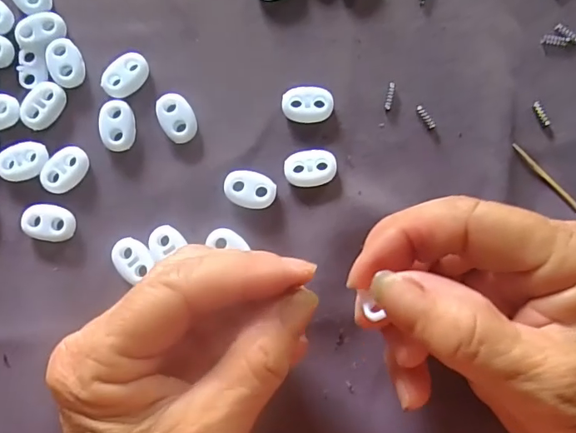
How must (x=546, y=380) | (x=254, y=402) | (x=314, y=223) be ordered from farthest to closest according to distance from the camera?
(x=314, y=223)
(x=254, y=402)
(x=546, y=380)

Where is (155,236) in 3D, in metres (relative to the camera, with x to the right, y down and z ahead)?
(-0.058, 0.009, 0.210)

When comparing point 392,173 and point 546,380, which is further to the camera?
point 392,173

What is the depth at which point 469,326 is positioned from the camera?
13.3 cm

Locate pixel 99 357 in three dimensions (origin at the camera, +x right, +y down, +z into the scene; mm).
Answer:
(-57, 42, 145)

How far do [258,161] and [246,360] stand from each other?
0.094 m

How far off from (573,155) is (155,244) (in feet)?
0.616

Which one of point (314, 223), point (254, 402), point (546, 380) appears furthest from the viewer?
point (314, 223)

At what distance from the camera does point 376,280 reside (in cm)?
14.8

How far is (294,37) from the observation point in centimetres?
22.3

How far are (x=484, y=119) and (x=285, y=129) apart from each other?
88 millimetres

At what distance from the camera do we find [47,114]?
21.6 centimetres

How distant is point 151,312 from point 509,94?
0.175 metres

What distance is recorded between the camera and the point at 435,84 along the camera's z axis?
0.216 metres

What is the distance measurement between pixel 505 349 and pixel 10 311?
7.83 inches

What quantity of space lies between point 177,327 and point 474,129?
0.152 meters

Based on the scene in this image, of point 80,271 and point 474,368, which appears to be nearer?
point 474,368

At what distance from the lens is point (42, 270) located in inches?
8.42

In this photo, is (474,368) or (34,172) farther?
(34,172)

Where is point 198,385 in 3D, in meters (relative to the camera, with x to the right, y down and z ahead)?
(-0.028, 0.054, 0.154)

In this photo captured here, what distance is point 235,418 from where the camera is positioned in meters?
0.151

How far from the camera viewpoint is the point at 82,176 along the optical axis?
0.709 ft

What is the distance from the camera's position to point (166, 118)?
21.4 cm
